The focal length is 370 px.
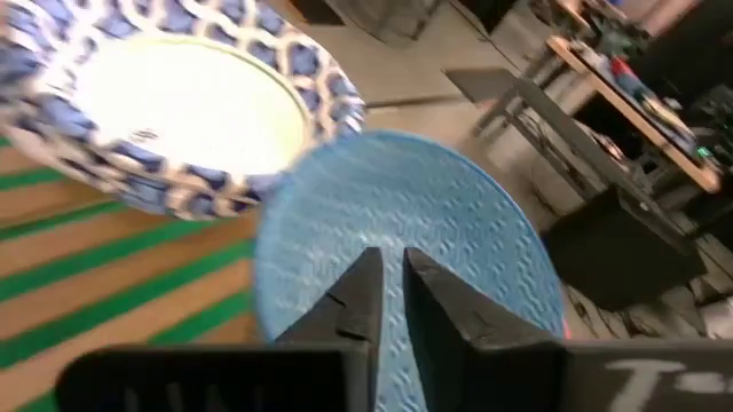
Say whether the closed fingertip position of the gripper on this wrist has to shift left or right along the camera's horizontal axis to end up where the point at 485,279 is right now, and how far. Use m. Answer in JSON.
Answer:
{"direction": "right", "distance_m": 0.039}

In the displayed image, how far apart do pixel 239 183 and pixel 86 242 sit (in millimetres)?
83

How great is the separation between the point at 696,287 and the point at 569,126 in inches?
68.00

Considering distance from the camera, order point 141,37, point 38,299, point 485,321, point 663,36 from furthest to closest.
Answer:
1. point 663,36
2. point 141,37
3. point 38,299
4. point 485,321

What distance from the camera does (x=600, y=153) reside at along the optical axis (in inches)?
88.14

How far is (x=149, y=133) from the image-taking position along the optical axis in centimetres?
20.9

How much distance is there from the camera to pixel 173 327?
174 millimetres

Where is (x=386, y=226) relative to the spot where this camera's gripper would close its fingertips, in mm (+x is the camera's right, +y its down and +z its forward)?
(-2, -11, 40)

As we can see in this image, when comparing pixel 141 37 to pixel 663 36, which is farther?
pixel 663 36

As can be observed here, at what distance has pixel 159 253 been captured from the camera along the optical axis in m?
0.19

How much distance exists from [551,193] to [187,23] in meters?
2.85

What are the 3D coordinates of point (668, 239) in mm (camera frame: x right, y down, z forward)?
(1545, 171, 1878)

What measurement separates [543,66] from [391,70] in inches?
39.87

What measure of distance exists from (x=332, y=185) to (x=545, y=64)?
2.67 m

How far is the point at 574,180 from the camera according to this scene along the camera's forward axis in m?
2.52

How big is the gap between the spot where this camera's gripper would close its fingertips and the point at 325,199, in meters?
0.04

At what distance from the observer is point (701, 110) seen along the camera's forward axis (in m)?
2.28

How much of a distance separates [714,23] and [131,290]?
310.0 cm

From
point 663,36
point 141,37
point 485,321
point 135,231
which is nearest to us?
point 485,321

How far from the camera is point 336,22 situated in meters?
2.75

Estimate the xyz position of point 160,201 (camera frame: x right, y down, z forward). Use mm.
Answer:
(-88, -2, 159)

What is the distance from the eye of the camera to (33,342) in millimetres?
147

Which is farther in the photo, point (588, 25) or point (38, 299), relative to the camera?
point (588, 25)

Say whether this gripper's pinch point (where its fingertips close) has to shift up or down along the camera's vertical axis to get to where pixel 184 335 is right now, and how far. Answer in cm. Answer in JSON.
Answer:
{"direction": "down", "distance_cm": 4.3}

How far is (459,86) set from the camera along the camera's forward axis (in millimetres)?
3075

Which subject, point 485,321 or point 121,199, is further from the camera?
point 121,199

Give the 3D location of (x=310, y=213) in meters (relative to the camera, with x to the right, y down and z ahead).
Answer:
(-0.019, 0.002, 0.131)
